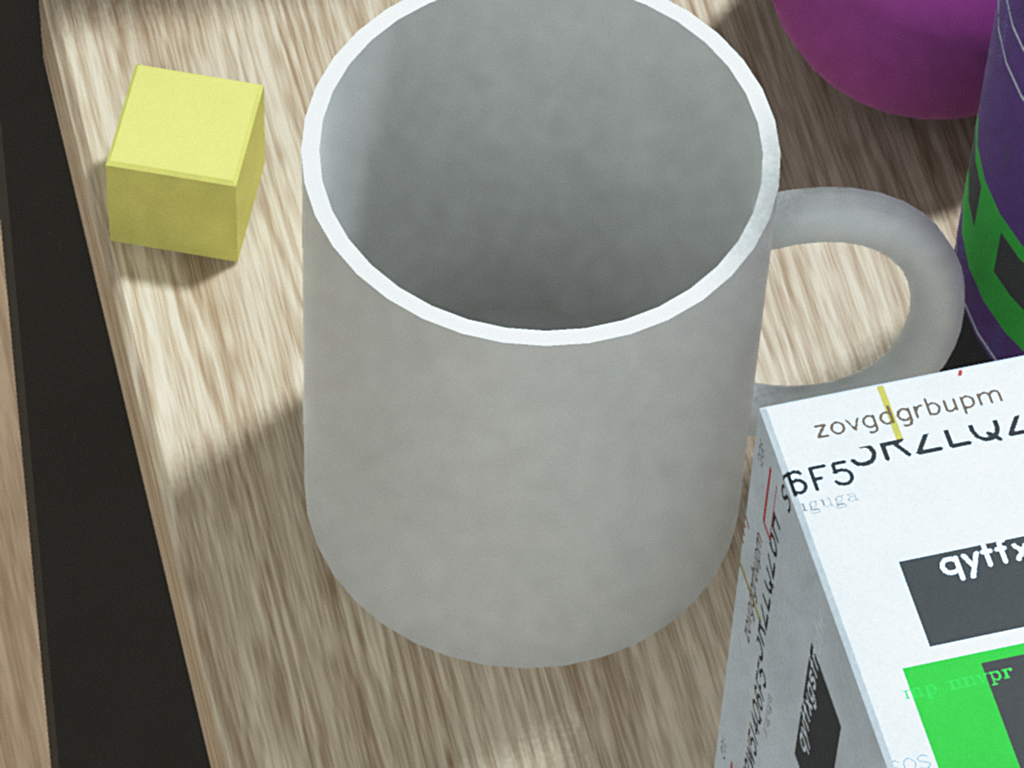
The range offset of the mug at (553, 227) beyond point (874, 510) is 0.23m.
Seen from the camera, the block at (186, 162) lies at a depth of 0.92m.
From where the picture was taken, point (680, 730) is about 0.88m away.
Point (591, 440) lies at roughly 0.83m from the camera.
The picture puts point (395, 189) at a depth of 0.88m.
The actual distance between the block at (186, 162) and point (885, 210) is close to 0.15m.
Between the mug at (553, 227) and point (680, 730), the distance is 0.10m.
